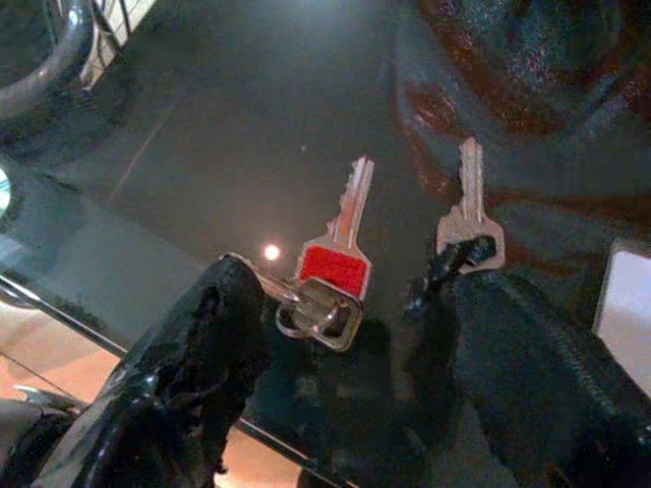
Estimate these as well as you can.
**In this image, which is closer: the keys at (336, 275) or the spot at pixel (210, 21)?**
keys at (336, 275)

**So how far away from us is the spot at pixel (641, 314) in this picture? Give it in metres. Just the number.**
0.089

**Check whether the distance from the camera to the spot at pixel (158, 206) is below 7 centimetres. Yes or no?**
No.

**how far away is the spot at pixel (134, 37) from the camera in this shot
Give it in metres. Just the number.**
0.174

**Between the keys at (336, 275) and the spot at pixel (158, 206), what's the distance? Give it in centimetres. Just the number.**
7.1

